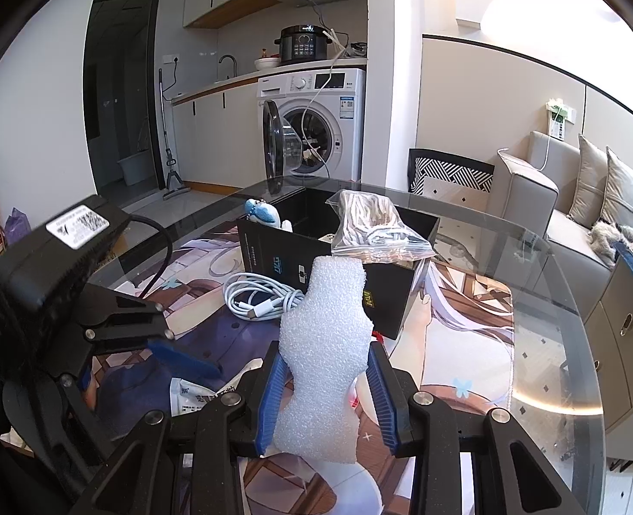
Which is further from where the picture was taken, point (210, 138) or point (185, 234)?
point (210, 138)

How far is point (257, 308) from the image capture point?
0.718ft

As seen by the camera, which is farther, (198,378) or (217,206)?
(217,206)

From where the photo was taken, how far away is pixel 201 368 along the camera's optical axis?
0.171 meters

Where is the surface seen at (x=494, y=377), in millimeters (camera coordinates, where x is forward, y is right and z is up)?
(170, 152, -99)

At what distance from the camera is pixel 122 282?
0.967 ft

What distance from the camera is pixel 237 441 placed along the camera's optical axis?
6.0cm

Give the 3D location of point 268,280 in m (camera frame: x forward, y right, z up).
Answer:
(0.239, -0.044, -0.020)

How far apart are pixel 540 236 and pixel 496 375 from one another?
0.818 metres

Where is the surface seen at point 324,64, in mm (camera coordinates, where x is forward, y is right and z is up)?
(1054, 26, 961)

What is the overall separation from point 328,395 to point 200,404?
0.114m

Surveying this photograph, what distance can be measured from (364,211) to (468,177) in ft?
4.976

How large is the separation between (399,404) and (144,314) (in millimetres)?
180

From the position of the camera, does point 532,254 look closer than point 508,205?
Yes

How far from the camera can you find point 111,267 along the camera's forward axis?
340 millimetres

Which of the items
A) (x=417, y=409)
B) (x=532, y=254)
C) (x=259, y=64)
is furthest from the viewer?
(x=259, y=64)

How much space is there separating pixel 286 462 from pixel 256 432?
10.0 cm

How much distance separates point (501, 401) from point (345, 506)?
5.72 inches

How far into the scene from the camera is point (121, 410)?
0.145 metres

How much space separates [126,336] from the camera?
0.451 feet

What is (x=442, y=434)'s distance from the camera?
0.179 ft

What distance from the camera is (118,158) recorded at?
8.457ft

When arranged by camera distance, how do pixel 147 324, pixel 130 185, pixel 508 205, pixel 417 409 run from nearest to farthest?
pixel 417 409, pixel 147 324, pixel 508 205, pixel 130 185
